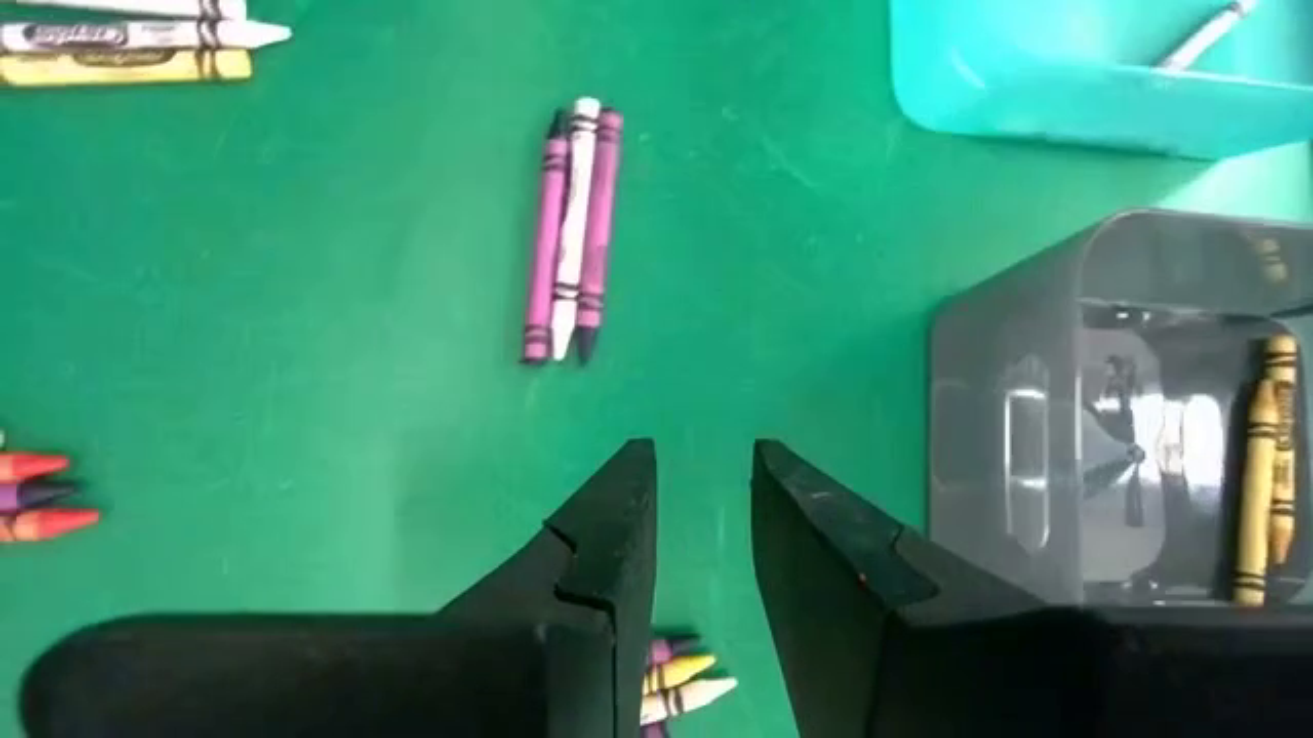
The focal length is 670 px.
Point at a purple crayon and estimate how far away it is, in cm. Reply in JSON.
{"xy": [559, 146], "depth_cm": 23.3}
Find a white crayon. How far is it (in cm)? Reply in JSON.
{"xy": [585, 105], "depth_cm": 23.4}
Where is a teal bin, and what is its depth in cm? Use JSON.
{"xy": [1014, 68], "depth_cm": 21.1}
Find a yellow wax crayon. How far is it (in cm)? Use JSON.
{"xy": [144, 64], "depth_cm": 21.4}
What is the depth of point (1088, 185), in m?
0.277
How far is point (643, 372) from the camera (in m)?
0.238
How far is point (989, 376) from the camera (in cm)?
21.6
